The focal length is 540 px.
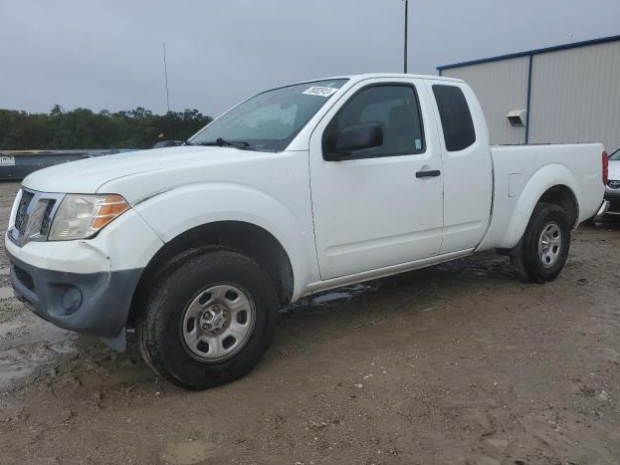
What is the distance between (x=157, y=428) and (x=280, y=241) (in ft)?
4.06

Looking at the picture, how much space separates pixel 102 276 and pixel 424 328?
2.46m

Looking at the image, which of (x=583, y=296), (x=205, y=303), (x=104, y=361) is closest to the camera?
(x=205, y=303)

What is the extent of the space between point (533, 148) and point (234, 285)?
3.29 meters

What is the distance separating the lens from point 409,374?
10.8 feet

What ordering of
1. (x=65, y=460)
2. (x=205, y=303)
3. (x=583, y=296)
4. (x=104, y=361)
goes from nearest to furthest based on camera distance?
(x=65, y=460), (x=205, y=303), (x=104, y=361), (x=583, y=296)

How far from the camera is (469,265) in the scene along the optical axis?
6205 mm

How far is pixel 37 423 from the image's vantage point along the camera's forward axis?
9.19 feet

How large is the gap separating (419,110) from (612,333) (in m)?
2.19

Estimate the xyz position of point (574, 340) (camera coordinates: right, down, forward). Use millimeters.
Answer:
(1889, 767, 3850)

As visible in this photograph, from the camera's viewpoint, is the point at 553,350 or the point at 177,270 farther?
the point at 553,350

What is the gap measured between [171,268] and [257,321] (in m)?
0.62

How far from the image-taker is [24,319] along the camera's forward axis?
14.8 feet

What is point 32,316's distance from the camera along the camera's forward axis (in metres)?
4.56

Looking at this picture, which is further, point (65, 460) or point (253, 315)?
point (253, 315)

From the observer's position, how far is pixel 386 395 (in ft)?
9.98

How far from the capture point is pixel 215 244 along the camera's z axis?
3.26 metres

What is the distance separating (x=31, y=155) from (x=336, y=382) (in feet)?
74.1

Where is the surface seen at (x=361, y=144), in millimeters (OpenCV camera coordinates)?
(324, -548, 3370)

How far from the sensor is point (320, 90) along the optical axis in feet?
12.6

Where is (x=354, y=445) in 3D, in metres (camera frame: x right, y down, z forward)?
(0.21, 1.01, 2.55)

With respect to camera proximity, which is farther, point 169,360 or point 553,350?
point 553,350

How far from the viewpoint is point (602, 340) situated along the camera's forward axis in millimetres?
3847
